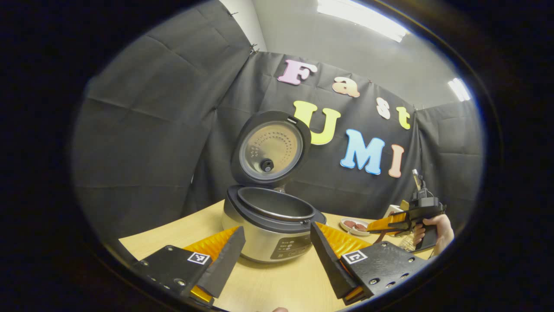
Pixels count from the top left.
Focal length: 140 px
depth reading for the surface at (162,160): 51.1 cm
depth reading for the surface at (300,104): 93.4 cm
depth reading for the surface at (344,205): 90.1 cm
